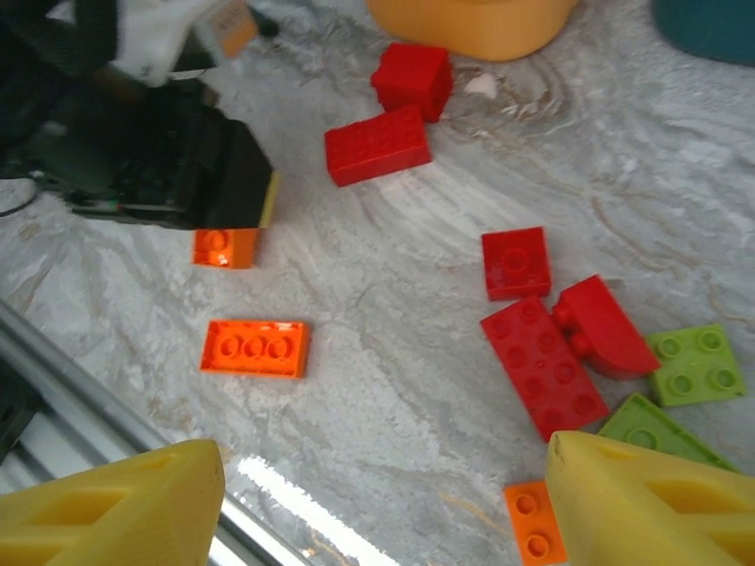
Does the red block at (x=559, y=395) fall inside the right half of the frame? yes
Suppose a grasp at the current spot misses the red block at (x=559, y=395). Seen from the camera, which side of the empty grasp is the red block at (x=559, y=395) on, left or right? right
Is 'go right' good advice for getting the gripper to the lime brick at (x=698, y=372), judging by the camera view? yes
